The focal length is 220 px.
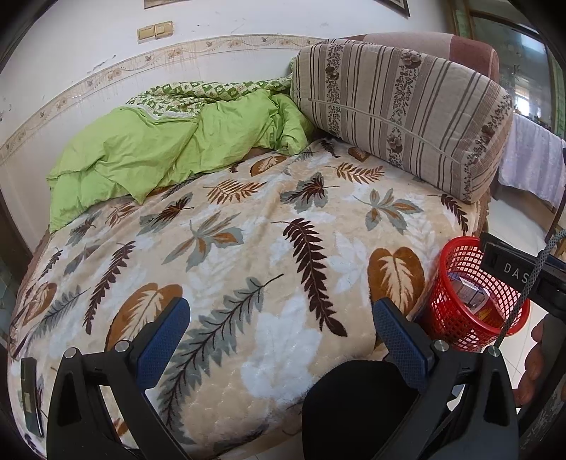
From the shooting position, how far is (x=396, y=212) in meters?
0.39

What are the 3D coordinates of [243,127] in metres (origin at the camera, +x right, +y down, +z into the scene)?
(-0.135, -0.377, 0.683)

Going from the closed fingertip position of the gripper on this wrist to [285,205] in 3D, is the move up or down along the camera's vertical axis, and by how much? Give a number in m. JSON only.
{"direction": "up", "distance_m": 0.098}

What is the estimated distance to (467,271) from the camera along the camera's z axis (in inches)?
12.65

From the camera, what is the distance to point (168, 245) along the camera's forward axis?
1.268 feet

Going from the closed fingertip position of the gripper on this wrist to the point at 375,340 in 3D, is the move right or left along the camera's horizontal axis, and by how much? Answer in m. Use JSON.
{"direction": "right", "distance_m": 0.119}

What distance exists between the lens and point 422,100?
37.1 cm

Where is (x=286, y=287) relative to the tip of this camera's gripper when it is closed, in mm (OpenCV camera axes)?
(6, 34, 152)

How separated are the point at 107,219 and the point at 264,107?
0.67 metres

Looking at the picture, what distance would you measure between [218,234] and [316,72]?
64.4cm

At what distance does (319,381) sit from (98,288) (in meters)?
0.40

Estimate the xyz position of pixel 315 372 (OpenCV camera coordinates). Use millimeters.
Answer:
(37, 150, 204)

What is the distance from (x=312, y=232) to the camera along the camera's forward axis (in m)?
0.37

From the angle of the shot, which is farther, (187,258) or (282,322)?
(187,258)

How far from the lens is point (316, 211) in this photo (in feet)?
1.39

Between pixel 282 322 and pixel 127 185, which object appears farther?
pixel 127 185

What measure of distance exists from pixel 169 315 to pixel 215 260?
0.26 metres

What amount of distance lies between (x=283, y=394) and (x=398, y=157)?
0.62 meters

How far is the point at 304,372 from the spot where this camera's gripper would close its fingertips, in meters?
0.14

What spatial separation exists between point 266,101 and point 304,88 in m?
0.16

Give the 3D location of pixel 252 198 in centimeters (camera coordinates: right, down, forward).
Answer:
(-7.0, -8.6, 49.6)

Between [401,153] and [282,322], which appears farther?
[401,153]

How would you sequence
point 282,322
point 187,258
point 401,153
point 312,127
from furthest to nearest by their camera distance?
point 312,127, point 401,153, point 187,258, point 282,322

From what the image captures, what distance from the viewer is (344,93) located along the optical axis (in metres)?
0.57

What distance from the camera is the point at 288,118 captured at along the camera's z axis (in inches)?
28.38

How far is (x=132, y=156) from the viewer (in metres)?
0.53

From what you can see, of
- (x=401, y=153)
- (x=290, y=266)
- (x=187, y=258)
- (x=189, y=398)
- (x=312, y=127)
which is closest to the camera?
(x=189, y=398)
